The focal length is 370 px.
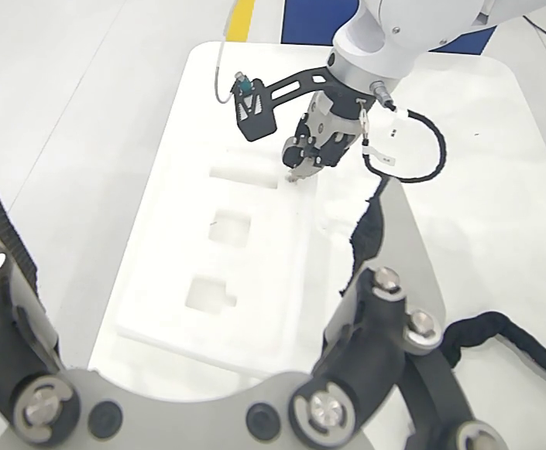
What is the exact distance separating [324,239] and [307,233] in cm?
5.3

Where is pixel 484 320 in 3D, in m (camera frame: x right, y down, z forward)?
(0.229, 0.102, 0.478)

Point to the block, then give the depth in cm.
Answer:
(286, 247), 48.4 cm

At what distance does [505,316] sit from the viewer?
475 mm

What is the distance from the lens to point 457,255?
0.54 meters

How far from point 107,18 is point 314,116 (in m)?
1.77

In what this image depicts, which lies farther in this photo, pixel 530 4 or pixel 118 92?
pixel 118 92

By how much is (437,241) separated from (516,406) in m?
0.19

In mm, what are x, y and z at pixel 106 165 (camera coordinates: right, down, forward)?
(-597, -208, 1253)

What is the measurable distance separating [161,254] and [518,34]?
2.02m

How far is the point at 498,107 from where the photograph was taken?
0.68 metres

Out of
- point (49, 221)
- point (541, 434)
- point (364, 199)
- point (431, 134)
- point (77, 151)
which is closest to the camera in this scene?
point (541, 434)

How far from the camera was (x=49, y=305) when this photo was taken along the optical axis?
1014 mm

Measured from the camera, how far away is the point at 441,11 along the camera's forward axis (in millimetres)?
295

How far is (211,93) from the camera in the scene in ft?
2.13

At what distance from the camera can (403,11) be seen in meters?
0.29

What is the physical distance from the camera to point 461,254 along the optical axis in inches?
21.23

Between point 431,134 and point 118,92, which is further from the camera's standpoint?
point 118,92
